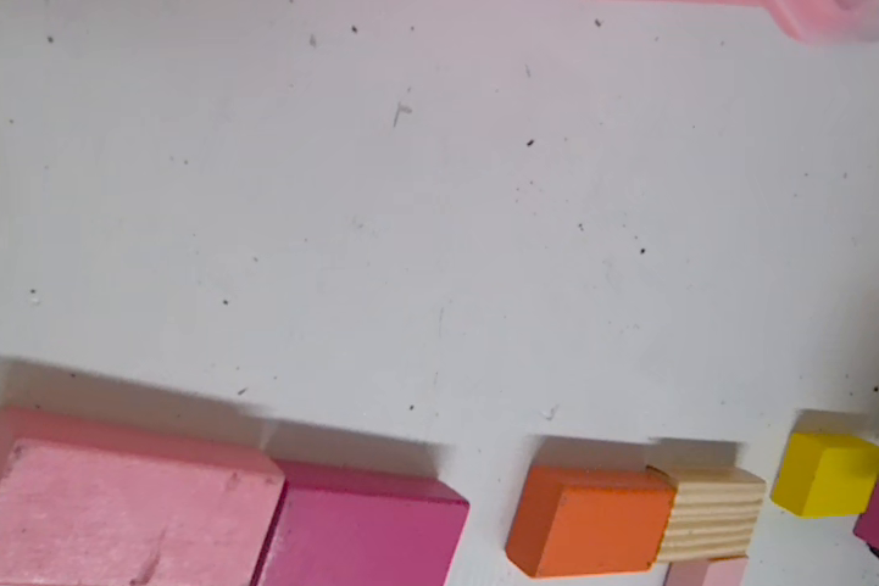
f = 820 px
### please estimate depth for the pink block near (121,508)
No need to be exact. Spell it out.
six inches

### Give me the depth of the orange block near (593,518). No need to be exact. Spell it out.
ten inches

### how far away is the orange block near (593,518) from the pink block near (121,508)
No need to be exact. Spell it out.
six inches

